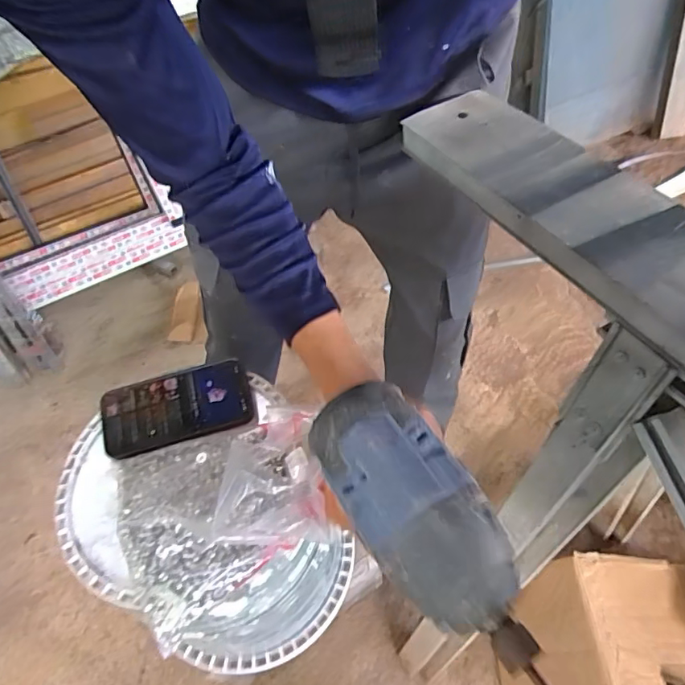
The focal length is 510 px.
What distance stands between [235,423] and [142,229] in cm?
109.4

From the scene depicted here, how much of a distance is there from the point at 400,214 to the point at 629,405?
1.113 ft

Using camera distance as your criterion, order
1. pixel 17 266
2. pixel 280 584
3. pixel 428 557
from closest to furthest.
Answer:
pixel 428 557, pixel 280 584, pixel 17 266

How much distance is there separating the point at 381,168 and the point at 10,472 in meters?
1.098

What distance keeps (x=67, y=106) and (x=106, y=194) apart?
0.988ft

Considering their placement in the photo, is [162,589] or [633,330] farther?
[162,589]

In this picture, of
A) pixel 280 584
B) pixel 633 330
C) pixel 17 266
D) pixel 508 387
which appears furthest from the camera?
pixel 17 266

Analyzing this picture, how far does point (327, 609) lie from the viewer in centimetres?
70.2

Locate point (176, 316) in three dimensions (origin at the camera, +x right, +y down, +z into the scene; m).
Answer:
(-0.460, -0.072, 1.421)

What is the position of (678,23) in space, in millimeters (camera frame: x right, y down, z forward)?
(1025, -973, 1564)

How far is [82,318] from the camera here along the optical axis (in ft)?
4.628

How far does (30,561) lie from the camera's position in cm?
104.2

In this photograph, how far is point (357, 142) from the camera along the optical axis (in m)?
0.570

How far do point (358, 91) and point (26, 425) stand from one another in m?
1.131

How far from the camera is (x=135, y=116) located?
332 mm

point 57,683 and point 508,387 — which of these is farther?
point 508,387

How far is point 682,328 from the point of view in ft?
1.069

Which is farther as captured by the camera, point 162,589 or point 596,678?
point 596,678

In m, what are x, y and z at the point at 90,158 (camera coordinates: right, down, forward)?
(-0.778, -0.567, 1.581)

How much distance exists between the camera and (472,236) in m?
0.626

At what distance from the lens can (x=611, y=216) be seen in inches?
15.47

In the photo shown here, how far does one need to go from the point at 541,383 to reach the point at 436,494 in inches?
43.23

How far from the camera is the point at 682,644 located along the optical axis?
2.843 ft
